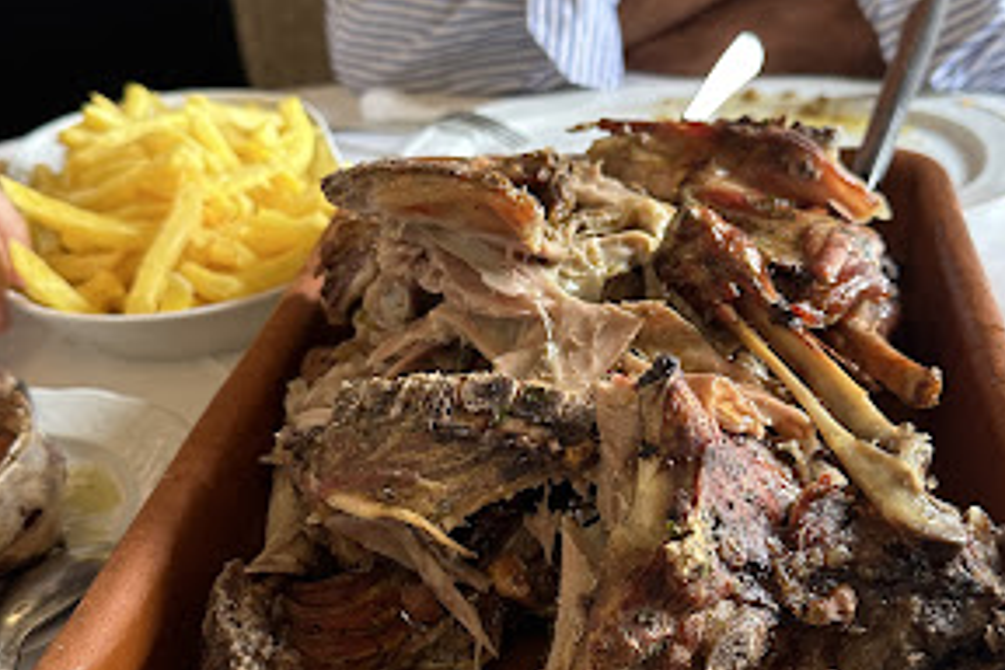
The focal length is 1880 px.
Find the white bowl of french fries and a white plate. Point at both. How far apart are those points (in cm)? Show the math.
White bowl of french fries: pixel (169, 218), depth ≈ 73.6 cm
White plate: pixel (839, 106), depth ≈ 89.2 cm
Difference in the image plane ≈ 29.3 cm
Depth difference = 89.2 - 73.6 = 15.6 cm
Straight-line distance = sqrt(difference in the image plane^2 + depth difference^2) = sqrt(29.3^2 + 15.6^2) = 33.2 cm
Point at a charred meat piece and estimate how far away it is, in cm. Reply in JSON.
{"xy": [748, 605], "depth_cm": 49.9}
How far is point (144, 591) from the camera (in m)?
0.532
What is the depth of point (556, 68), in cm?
101.1
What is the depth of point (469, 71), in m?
1.039
